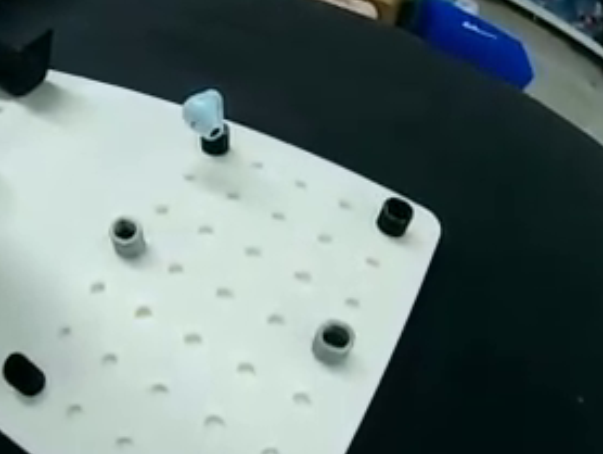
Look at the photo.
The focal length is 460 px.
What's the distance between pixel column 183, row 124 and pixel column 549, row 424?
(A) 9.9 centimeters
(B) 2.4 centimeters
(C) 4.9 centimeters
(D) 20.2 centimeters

(D) 20.2 centimeters

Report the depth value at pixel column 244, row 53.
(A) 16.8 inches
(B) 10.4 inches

(B) 10.4 inches

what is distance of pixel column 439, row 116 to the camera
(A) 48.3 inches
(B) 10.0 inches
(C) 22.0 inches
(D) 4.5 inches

(B) 10.0 inches

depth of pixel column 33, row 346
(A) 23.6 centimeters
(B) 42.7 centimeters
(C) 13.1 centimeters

(C) 13.1 centimeters

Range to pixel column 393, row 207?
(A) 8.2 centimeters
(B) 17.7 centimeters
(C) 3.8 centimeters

(B) 17.7 centimeters

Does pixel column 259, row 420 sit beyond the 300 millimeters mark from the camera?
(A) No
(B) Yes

(A) No

